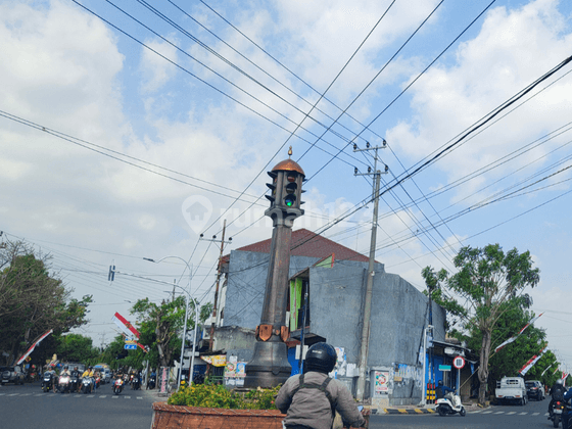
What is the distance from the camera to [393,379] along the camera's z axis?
29.3 metres

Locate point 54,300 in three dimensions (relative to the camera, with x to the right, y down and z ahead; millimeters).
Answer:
(-19670, 7349, 45648)

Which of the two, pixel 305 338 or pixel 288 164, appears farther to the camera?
pixel 305 338

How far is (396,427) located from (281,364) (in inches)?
157

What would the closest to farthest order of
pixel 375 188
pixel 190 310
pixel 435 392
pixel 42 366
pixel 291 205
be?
pixel 291 205 < pixel 375 188 < pixel 435 392 < pixel 190 310 < pixel 42 366

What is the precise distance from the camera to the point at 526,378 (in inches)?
2459

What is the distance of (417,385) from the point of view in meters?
32.3

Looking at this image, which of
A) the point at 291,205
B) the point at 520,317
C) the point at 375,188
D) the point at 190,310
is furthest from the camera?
the point at 190,310

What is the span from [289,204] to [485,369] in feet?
89.1

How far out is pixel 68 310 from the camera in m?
54.5

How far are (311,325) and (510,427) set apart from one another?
45.0 ft

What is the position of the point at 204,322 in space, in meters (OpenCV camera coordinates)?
(-9.34, 12.41, 62.00)

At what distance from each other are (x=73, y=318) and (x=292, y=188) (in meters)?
46.1

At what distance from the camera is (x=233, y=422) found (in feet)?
31.3

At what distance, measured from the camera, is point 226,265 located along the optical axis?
46653 mm

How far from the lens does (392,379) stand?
29311 millimetres

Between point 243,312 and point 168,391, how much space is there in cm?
840

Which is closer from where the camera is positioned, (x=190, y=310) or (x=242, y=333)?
(x=242, y=333)

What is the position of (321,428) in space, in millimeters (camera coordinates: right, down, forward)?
(295, 1792, 4523)

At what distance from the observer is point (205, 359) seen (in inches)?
1410

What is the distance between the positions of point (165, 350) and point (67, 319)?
425 inches

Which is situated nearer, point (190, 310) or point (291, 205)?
point (291, 205)

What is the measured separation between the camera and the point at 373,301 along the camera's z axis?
98.5 ft
